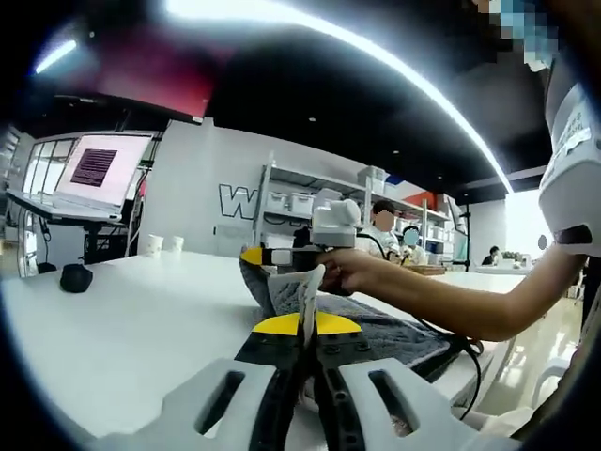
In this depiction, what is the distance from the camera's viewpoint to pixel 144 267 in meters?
0.43

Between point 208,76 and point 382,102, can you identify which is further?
point 382,102

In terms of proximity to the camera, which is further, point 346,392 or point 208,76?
point 208,76

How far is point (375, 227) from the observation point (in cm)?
182.4

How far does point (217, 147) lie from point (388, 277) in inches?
123.60

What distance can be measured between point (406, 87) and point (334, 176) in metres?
1.96

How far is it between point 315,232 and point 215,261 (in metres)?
0.77

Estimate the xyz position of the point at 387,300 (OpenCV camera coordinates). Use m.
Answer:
(0.109, 0.099, 0.232)

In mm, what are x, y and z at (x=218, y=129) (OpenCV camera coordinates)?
(-1387, -1549, 2734)

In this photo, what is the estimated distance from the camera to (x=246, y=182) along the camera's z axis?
2.85 meters

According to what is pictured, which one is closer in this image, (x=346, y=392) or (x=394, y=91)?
(x=346, y=392)

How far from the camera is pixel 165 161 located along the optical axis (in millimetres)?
2190

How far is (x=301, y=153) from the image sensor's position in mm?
3198

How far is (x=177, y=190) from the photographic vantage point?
226.4cm

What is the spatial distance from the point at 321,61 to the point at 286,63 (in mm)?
387

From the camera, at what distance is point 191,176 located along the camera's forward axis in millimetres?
2349

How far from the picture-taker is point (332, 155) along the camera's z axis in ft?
11.16
